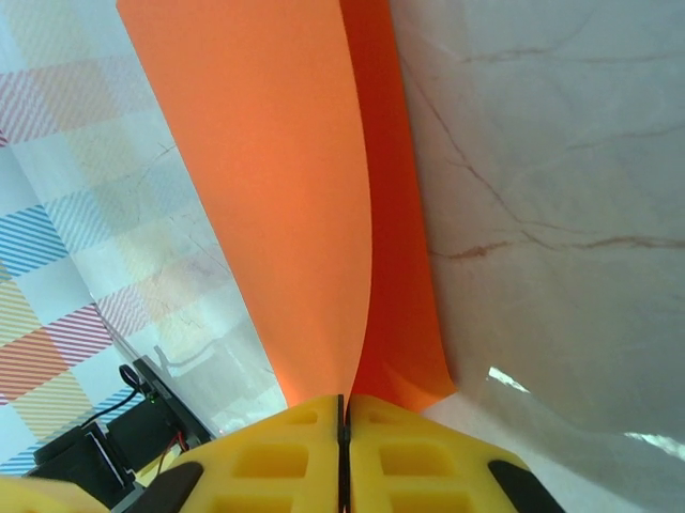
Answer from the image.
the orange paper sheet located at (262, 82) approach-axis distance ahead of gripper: 0.031 m.
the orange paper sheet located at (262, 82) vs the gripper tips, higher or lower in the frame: Higher.
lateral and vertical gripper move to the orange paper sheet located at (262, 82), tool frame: 0.018 m to the left and 0.066 m up.
